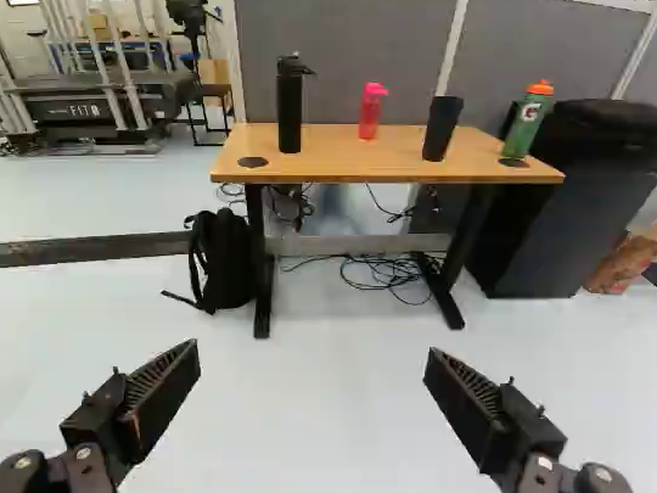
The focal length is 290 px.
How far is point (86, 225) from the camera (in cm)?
179.9
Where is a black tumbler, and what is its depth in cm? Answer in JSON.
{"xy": [444, 106], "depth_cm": 76.7}
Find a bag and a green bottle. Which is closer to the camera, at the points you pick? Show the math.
Bag: pixel (220, 237), depth ≈ 112.5 cm
Green bottle: pixel (534, 106), depth ≈ 80.8 cm
Compare the depths: 80.8 < 112.5
Closer to the camera: green bottle
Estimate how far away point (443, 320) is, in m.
1.267
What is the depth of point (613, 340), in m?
1.206
